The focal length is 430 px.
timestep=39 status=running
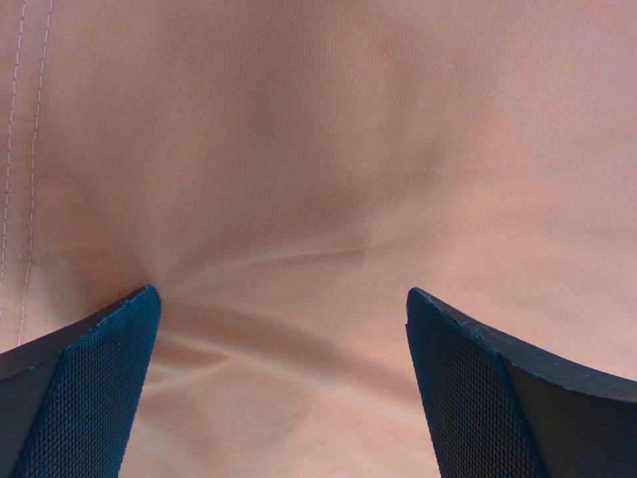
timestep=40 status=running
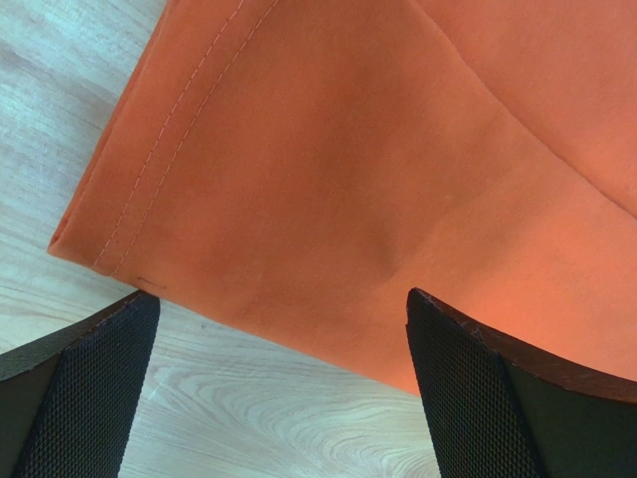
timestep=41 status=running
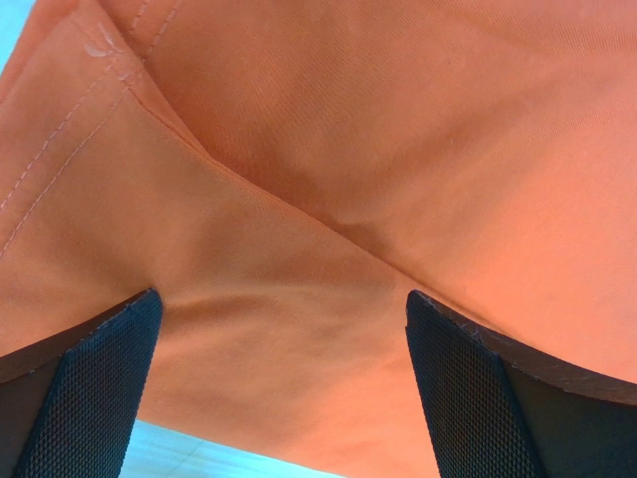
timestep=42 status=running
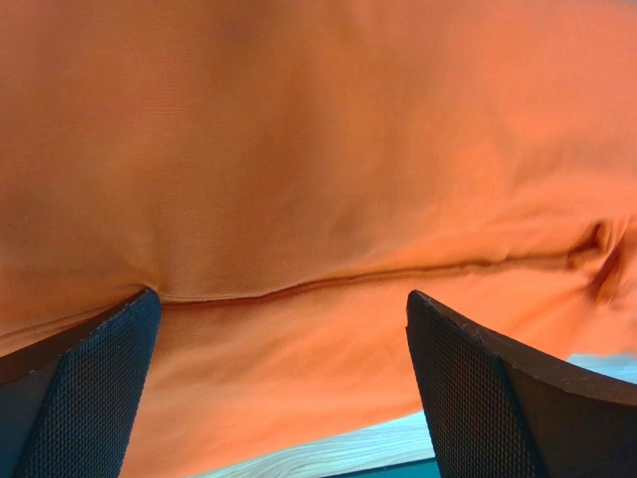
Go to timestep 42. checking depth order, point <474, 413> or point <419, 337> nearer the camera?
Point <474, 413>
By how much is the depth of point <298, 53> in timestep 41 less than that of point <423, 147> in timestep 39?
3.9 cm
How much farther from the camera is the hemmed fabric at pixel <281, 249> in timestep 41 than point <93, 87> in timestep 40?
3.3 cm
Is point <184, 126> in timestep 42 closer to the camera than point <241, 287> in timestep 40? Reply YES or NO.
YES
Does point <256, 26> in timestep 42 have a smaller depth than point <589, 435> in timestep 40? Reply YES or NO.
NO
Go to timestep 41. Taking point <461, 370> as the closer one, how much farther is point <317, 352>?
About 7.5 cm
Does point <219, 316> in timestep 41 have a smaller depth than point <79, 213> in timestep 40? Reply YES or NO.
NO
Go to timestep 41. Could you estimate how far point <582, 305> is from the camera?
About 21.9 cm
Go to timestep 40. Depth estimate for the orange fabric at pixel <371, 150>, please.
About 14.5 cm
